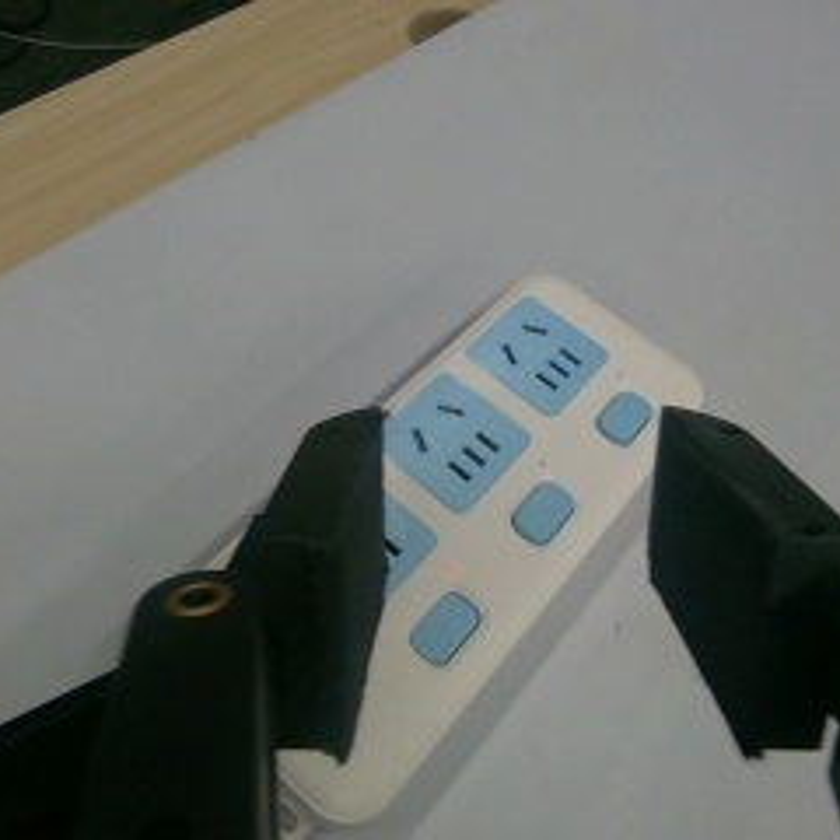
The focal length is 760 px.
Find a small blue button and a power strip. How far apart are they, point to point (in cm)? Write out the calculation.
Small blue button: at (442, 631), depth ≈ 18.7 cm
Power strip: at (519, 425), depth ≈ 22.0 cm
Offset in the image plane ≈ 5.5 cm
Depth offset = 22.0 - 18.7 = 3.3 cm
Total distance = √(offset in the image plane² + depth offset²) = √(5.5² + 3.3²) = 6.4 cm
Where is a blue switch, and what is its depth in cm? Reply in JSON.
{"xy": [624, 418], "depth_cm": 22.5}
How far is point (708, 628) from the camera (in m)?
0.085
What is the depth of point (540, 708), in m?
0.211
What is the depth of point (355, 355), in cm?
26.1
